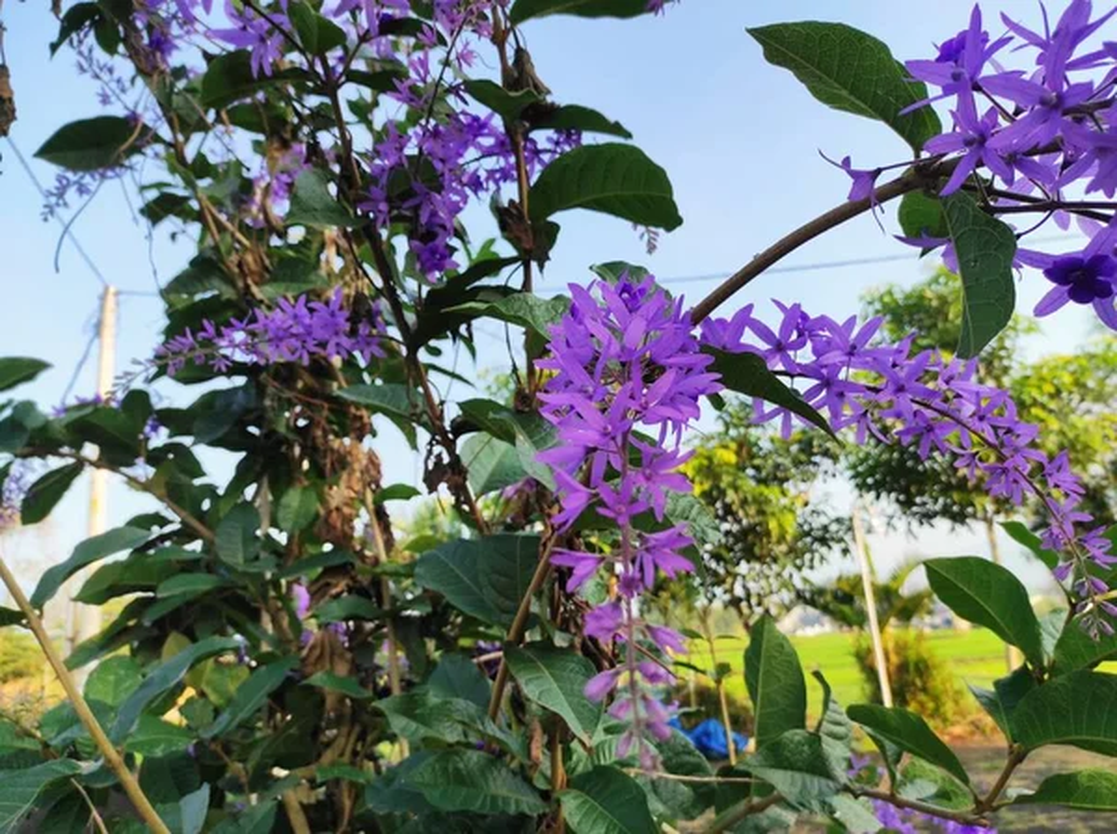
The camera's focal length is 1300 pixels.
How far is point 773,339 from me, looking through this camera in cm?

62.6

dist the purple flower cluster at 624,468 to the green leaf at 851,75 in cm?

21.2

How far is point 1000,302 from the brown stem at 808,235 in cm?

9.1

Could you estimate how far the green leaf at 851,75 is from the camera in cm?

60.2

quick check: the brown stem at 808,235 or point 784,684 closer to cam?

brown stem at 808,235

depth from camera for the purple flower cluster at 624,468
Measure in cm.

57.7

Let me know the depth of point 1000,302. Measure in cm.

58.7

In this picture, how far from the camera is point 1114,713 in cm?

64.6

